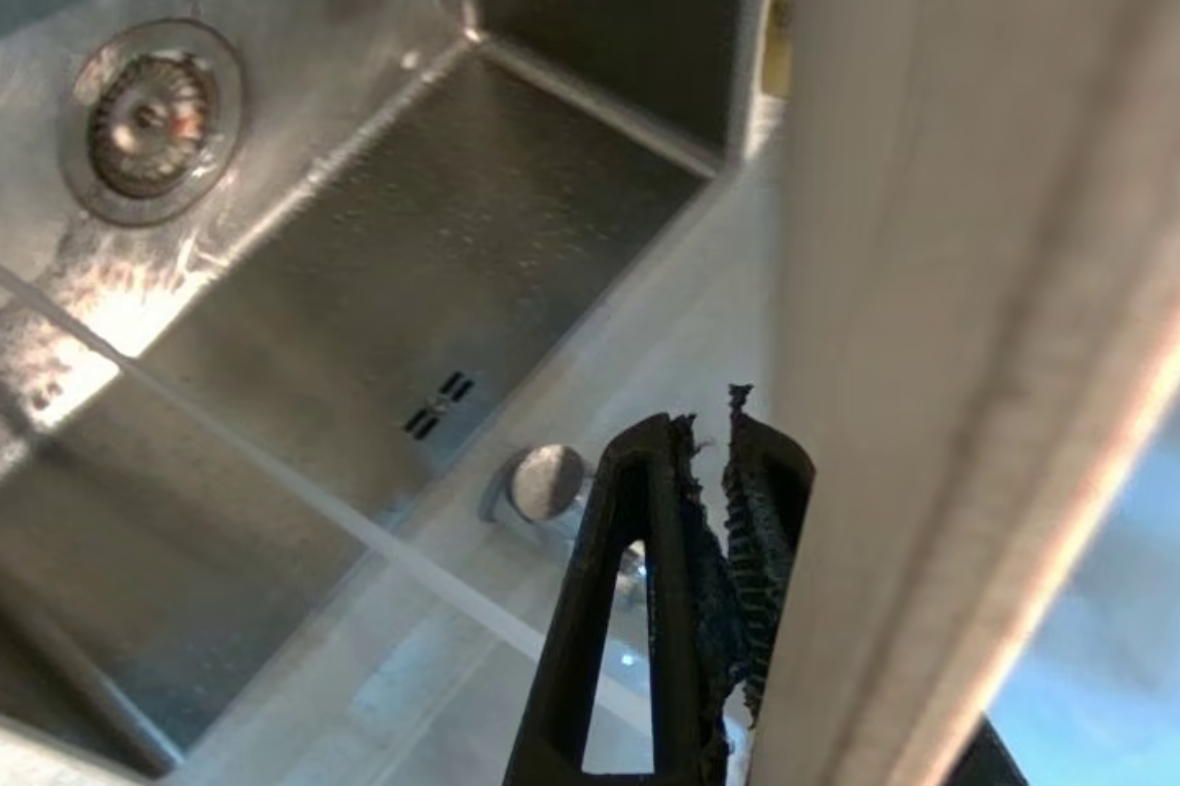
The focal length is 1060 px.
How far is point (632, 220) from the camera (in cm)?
70.1
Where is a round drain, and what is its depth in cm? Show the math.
Pixel: (155, 94)
Endpoints: (140, 225), (160, 22)
Span in the image = √((160 - 140)² + (225 - 22)²) = 204 px
Real span ≈ 10.9 cm
Depth = focal length × real span / span in the image = 1060 × 10.9 / 204 = 56.6 cm
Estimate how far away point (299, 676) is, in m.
0.571
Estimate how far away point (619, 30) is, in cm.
69.3
